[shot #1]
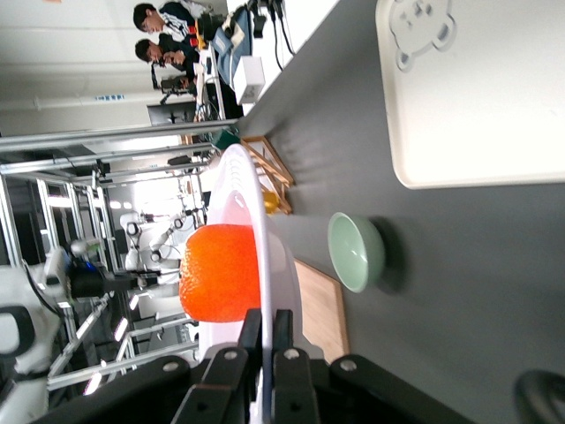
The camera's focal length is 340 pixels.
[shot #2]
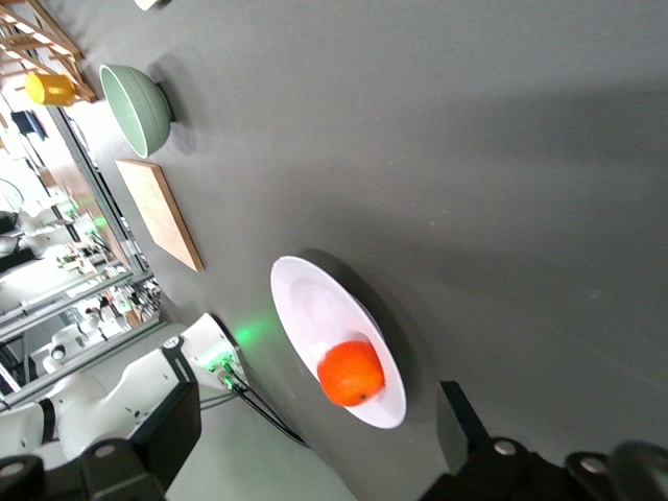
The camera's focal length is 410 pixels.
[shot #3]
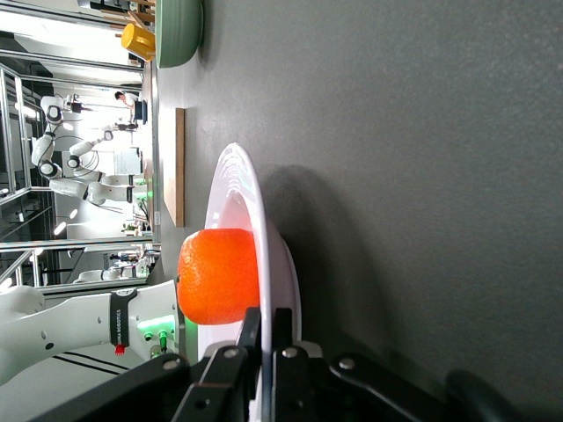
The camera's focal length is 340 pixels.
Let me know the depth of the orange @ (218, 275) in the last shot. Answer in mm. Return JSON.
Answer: {"answer_mm": 193}
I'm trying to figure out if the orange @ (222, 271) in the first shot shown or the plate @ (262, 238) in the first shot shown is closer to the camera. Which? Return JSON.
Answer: {"answer": "plate"}
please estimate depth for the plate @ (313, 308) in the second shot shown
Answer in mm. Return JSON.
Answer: {"answer_mm": 492}
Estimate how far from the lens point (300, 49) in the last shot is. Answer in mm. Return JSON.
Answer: {"answer_mm": 200}
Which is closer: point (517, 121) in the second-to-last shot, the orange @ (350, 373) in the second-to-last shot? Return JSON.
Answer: {"answer": "point (517, 121) in the second-to-last shot"}
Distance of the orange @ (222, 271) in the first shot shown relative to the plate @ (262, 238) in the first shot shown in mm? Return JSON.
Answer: {"answer_mm": 63}
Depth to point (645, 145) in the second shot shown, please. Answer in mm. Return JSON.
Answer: {"answer_mm": 174}
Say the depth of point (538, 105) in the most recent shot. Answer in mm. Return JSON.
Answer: {"answer_mm": 84}
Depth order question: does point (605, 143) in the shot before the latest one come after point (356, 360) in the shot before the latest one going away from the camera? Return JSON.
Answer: {"answer": false}
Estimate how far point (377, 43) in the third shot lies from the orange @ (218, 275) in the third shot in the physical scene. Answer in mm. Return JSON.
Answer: {"answer_mm": 141}
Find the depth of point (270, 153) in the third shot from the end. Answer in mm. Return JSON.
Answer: {"answer_mm": 1049}
